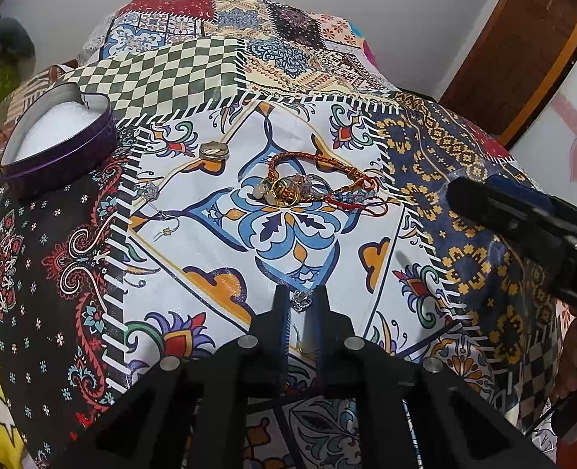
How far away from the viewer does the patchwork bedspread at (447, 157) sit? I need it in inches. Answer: 8.3 inches
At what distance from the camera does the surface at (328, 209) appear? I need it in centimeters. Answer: 16.2 centimeters
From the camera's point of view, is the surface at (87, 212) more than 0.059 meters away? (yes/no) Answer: Yes
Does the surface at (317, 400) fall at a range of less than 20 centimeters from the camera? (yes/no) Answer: Yes
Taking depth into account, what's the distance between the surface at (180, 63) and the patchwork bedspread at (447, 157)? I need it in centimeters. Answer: 27.8 centimeters
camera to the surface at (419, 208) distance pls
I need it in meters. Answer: 0.188 meters
